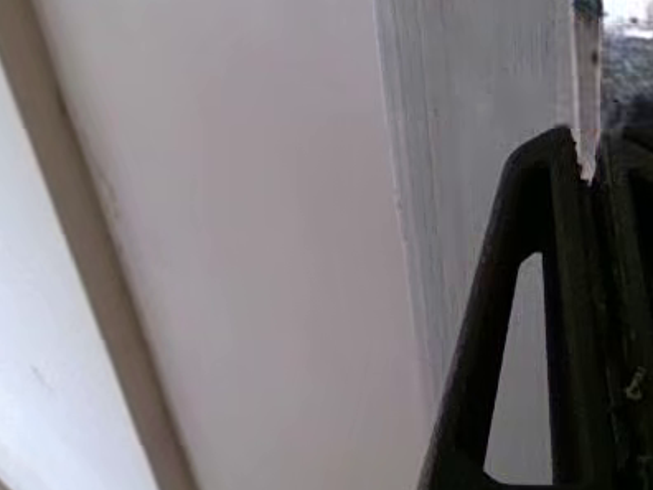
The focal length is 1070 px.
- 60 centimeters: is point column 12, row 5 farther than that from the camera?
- Yes
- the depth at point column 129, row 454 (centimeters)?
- 115 centimeters
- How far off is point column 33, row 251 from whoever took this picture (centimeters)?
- 102 centimeters
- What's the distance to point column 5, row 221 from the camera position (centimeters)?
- 103 centimeters
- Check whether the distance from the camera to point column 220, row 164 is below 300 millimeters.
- No
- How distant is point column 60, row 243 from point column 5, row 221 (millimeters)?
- 110 millimeters
